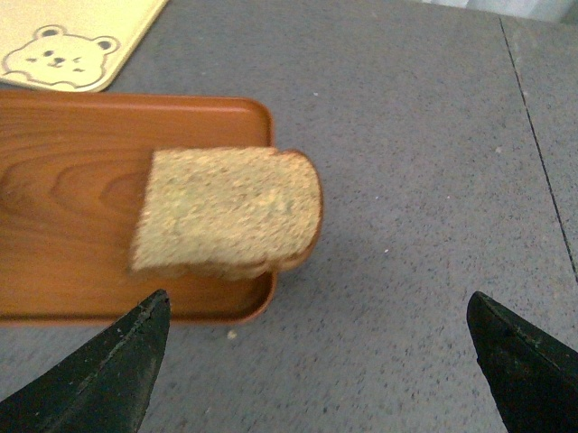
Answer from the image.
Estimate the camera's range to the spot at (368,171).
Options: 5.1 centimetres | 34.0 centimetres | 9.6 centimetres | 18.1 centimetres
34.0 centimetres
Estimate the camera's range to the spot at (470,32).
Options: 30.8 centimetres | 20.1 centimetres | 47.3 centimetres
47.3 centimetres
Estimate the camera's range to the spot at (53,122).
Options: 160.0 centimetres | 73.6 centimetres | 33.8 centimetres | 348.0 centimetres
33.8 centimetres
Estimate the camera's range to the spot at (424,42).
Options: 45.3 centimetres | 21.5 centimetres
45.3 centimetres
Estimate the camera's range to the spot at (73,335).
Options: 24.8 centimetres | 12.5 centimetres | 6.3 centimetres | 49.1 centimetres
24.8 centimetres
